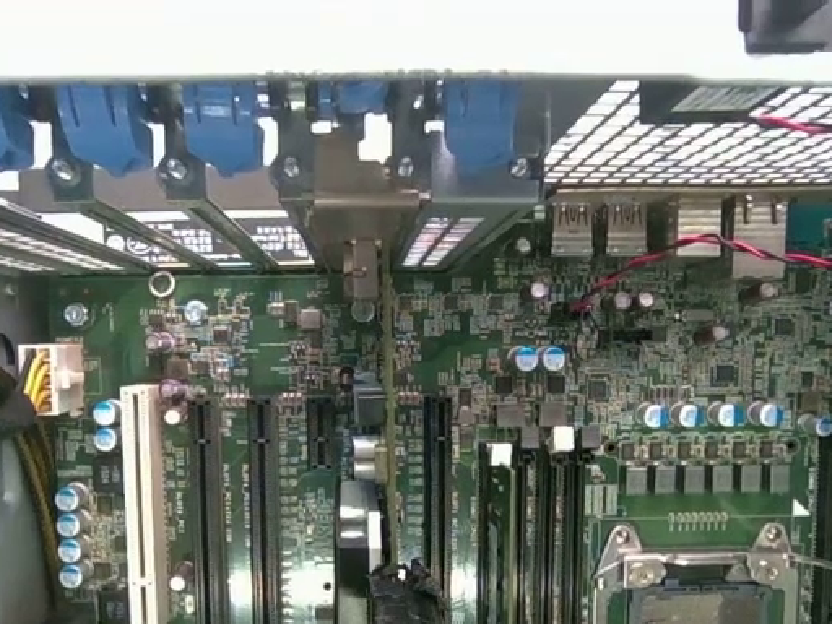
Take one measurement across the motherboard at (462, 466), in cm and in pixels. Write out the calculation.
Actual size ≈ 27.5 cm
Edge pixels: (57, 452), (818, 480)
Size in pixels = √((818 - 57)² + (480 - 452)²) = 762 px
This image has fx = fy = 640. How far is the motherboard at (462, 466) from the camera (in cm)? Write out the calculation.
Depth = focal length · actual size / size in pixels = 640 · 27.5 / 762 = 23.1 cm
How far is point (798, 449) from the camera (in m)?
0.229
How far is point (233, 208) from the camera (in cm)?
12.8
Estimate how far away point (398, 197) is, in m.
0.115
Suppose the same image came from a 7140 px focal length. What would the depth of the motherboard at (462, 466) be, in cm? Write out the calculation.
Depth = focal length · actual size / size in pixels = 7140 · 27.5 / 762 = 257.7 cm
